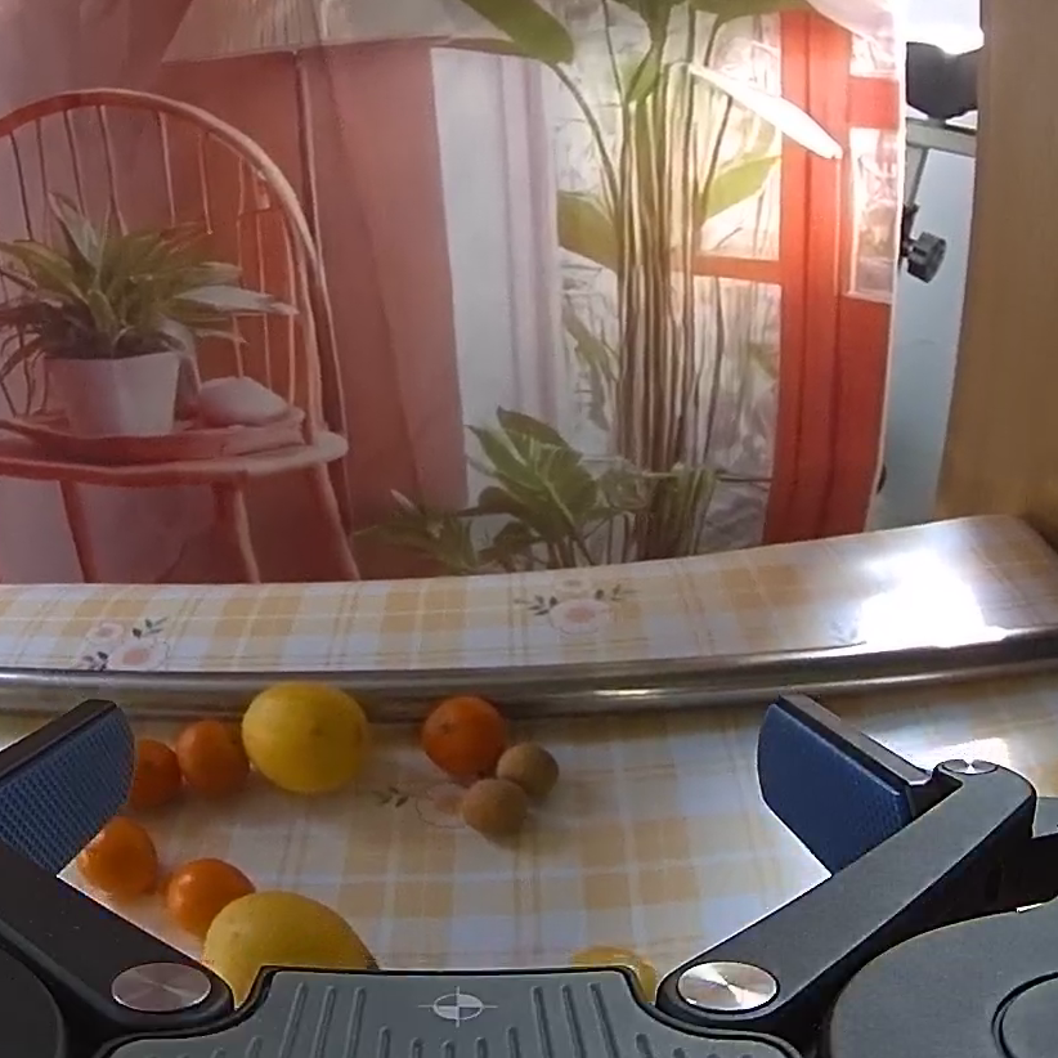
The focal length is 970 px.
Question: In a horizontally mirrored copy of this shot, the fruit at column 529, row 770 sits on which side of the lemon at column 305, row 738, left or right?
Answer: left

Question: If a robot sorting these two by position mixed up its rule and ordered them left-to-right instead of right-to-left, which comes first, the lemon at column 305, row 738 or the fruit at column 529, row 770?
Answer: the lemon

